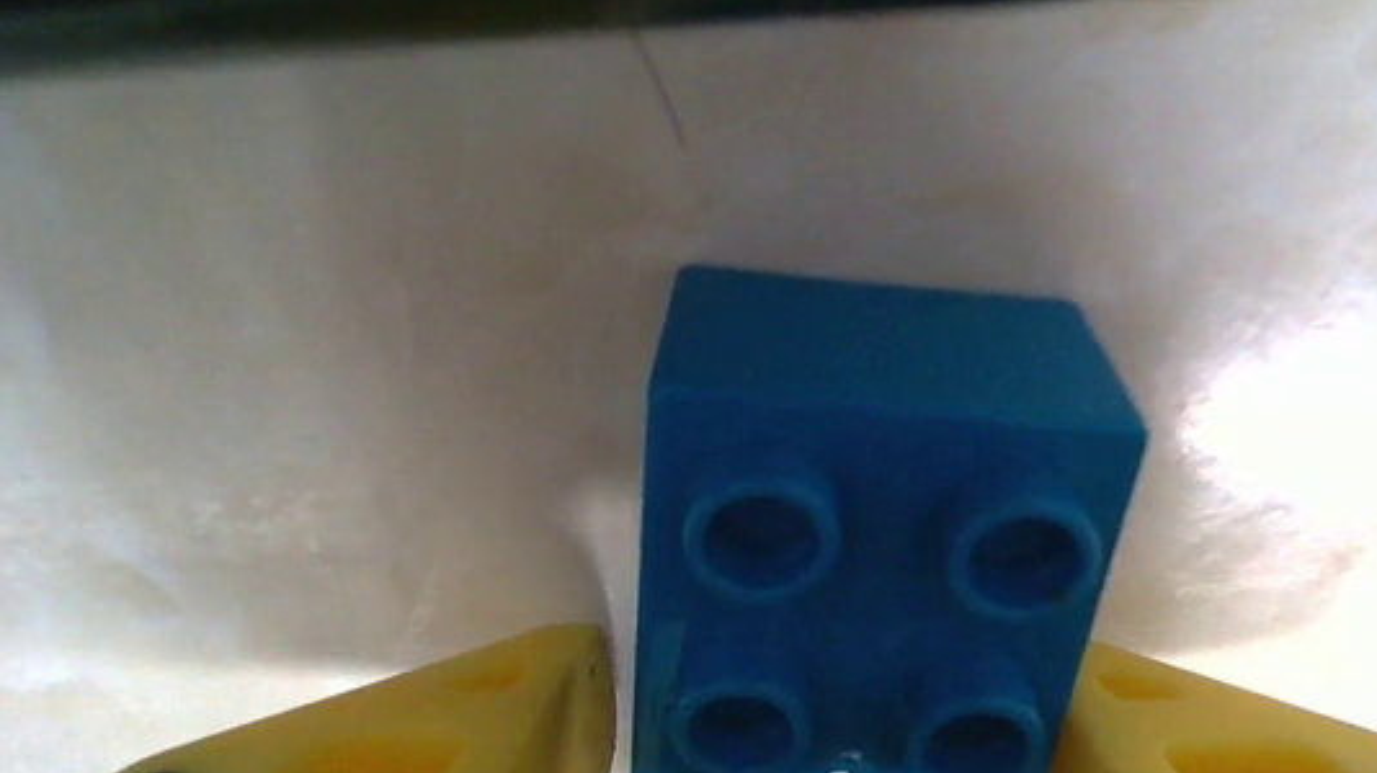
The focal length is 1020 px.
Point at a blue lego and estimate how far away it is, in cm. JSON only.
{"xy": [890, 470], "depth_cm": 6.3}
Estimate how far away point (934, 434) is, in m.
0.062
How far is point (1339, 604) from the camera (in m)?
0.094
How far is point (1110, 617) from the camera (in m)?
0.094
